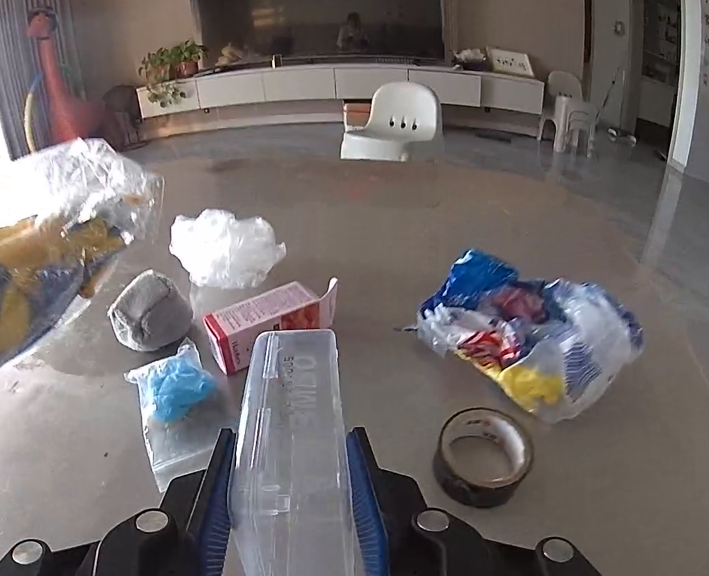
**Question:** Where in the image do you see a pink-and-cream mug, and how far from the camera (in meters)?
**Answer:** Not in this picture

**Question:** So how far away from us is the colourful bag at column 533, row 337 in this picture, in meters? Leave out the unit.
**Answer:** 0.198

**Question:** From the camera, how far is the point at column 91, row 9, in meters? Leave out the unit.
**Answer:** 2.123

